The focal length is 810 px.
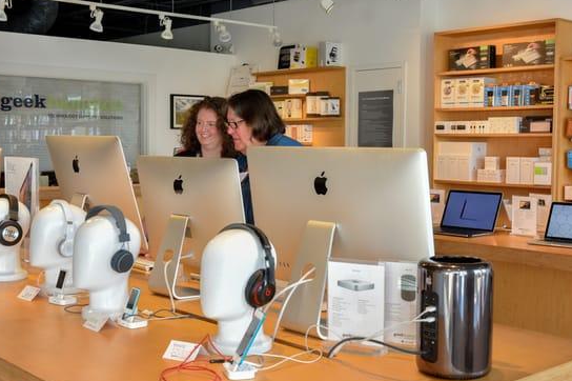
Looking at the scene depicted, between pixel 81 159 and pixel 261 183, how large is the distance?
1.18m

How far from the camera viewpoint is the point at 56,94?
9.26 metres

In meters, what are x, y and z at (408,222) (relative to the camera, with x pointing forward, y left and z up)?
(2.08, -0.31, -0.08)

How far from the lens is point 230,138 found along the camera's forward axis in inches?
162

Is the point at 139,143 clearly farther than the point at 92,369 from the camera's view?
Yes

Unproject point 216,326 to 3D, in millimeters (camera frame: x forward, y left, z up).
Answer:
(2356, 202, -393)

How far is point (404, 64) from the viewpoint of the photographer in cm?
824

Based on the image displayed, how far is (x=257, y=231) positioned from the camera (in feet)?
6.75

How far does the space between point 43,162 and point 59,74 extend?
1040 millimetres

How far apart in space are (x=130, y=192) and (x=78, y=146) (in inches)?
15.0

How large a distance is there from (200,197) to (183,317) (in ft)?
1.43

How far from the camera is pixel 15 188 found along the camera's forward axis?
12.8 ft

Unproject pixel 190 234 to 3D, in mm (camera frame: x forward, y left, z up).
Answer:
(2788, 325, -149)

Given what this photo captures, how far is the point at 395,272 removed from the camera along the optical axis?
2.08m

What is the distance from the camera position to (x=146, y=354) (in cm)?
203

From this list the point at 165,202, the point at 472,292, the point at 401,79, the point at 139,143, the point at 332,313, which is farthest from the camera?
the point at 139,143

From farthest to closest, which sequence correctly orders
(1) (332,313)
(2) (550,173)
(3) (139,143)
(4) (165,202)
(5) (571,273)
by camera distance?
1. (3) (139,143)
2. (2) (550,173)
3. (5) (571,273)
4. (4) (165,202)
5. (1) (332,313)

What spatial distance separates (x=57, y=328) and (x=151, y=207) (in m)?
0.74

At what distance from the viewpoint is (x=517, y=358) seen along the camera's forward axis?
202 cm

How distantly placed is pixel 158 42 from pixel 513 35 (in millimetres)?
6508

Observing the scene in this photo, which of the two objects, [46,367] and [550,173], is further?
[550,173]

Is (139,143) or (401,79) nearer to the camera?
(401,79)

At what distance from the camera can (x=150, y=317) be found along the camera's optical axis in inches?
96.5
